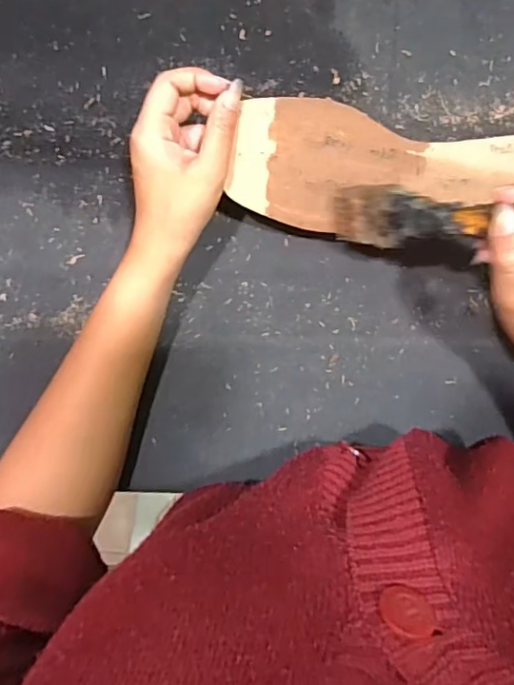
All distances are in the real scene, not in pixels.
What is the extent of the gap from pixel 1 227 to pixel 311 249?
0.225m

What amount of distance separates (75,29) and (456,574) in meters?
0.442

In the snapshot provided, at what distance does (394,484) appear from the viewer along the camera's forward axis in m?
0.275

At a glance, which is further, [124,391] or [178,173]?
[124,391]

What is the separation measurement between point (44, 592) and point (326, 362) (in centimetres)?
20.0

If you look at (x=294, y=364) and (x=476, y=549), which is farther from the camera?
(x=294, y=364)

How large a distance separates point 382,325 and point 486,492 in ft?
0.476

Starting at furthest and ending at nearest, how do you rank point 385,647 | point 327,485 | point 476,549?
point 327,485, point 476,549, point 385,647

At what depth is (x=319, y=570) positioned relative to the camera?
0.235 meters

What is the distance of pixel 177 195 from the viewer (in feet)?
1.052

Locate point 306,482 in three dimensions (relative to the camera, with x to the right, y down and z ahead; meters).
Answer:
(0.027, 0.066, 0.294)

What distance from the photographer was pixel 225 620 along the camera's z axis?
0.221m

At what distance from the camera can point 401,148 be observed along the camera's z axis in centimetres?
34.5

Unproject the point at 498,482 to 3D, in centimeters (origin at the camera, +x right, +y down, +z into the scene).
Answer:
(11.5, 6.3, 27.0)

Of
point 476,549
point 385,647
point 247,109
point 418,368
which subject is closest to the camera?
point 385,647

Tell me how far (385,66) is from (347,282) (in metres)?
0.181

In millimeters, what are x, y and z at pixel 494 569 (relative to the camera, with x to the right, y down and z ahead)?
(94, 85, 231)

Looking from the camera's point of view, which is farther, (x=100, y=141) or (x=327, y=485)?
(x=100, y=141)

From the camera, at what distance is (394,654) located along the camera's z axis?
0.674 ft

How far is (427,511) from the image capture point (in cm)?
25.1

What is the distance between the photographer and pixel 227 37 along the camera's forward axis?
40.0 centimetres

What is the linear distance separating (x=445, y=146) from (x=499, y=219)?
0.117m

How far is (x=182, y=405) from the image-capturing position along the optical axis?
39.4 cm
